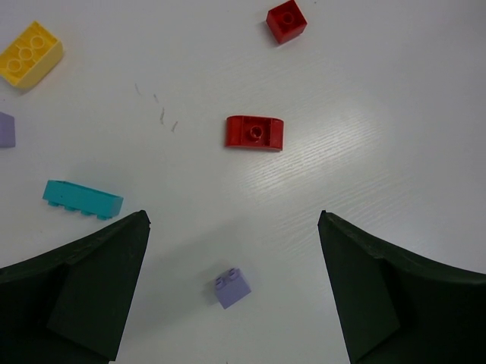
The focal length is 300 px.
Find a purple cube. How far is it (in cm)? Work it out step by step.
Position in the image: (7, 121)
Opposite edges: (7, 114), (7, 147)
Apparent span = 147 − 114 = 33 px
Real span ≈ 3.3 cm
Distance from the camera = focal length × real span ÷ apparent span = 300 × 3.3 ÷ 33 = 30.0 cm
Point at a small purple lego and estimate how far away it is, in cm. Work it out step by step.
Position in the image: (231, 287)
Opposite edges: (216, 295), (245, 279)
Apparent span = √((245 − 216)² + (295 − 279)²) = 33 px
Real span ≈ 3.2 cm
Distance from the camera = focal length × real span ÷ apparent span = 300 × 3.2 ÷ 33 = 29.1 cm
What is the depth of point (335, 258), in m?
0.126
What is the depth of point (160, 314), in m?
0.312
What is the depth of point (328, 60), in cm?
34.2
